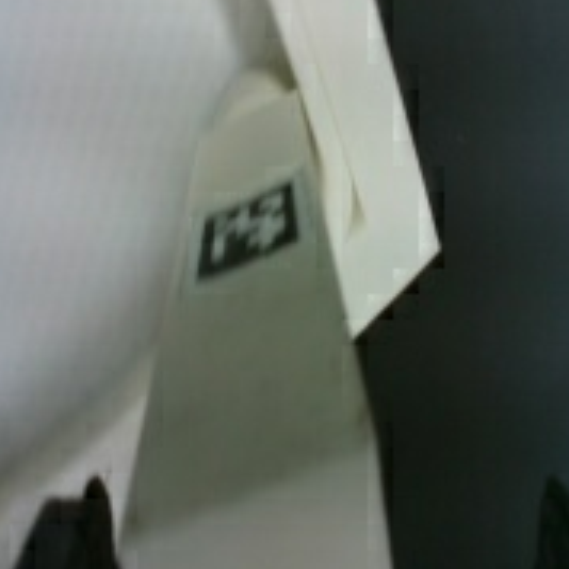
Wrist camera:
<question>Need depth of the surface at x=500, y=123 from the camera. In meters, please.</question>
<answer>0.197</answer>
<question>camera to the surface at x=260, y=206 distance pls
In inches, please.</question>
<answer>4.4</answer>
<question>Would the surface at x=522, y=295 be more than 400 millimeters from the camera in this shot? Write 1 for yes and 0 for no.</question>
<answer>0</answer>
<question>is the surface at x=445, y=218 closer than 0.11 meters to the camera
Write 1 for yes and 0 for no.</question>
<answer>0</answer>
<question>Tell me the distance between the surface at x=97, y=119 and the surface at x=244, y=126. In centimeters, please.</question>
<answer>6.4</answer>
